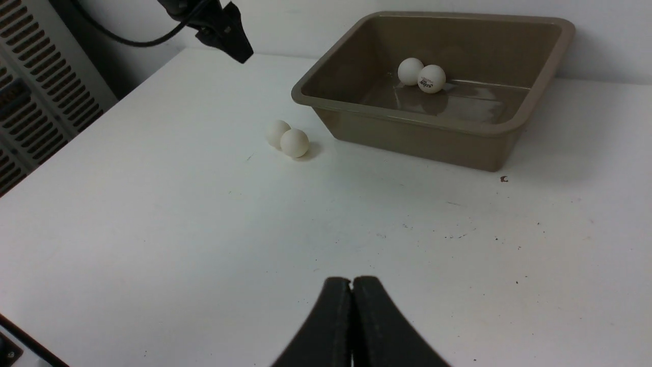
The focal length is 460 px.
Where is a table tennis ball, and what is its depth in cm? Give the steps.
Location: (410, 67)
Opposite edges: (404, 83), (414, 58)
Span in the image = sqrt((414 - 404)^2 + (83 - 58)^2) = 27 px
Real span ≈ 4.0 cm
Distance from the camera = focal length * real span / span in the image = 460 * 4.0 / 27 = 68.1 cm
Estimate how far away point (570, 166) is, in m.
0.52
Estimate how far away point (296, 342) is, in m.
0.08
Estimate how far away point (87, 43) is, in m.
1.16
